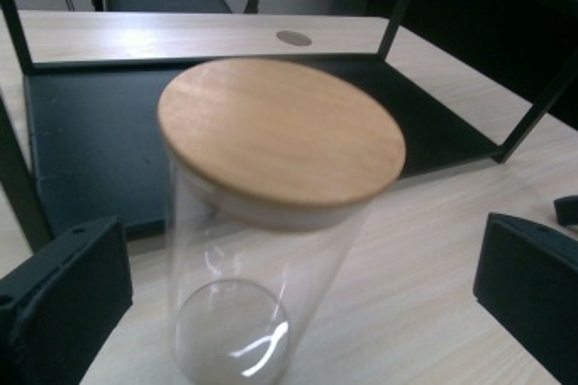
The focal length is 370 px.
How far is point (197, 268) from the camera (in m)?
0.110
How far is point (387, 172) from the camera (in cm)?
9.0
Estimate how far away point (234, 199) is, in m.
0.081
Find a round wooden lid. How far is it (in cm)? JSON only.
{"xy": [275, 129], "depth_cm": 9.4}
